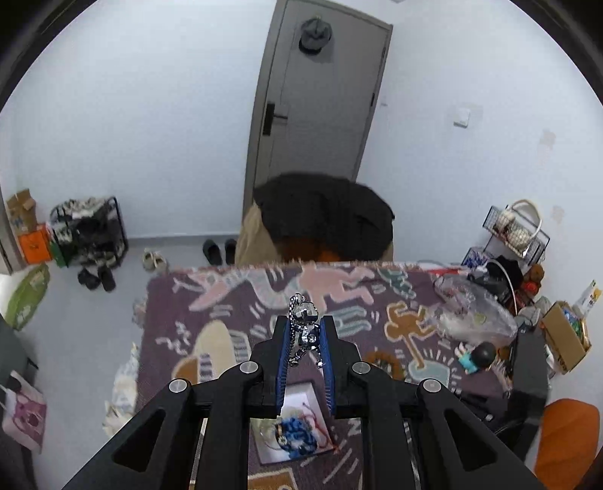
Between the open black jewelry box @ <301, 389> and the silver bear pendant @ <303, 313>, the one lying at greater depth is the open black jewelry box.
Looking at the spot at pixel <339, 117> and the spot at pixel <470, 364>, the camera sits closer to the spot at pixel <470, 364>.
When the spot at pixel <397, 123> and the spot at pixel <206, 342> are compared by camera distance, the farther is the spot at pixel <397, 123>.
